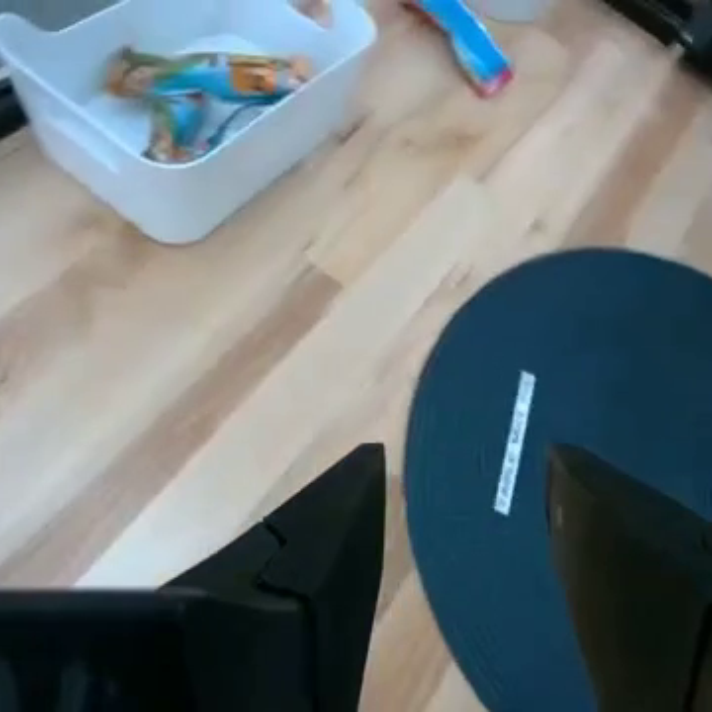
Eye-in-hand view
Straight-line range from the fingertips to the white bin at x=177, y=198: 300 mm.
